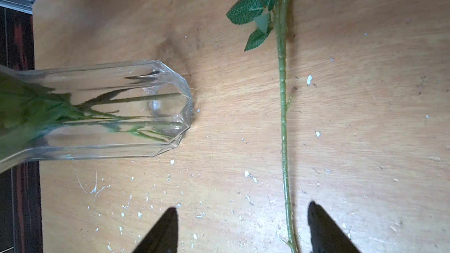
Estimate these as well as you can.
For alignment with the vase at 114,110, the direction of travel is left.
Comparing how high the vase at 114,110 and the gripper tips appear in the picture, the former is higher.
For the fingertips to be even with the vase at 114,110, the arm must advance 11.1 cm.
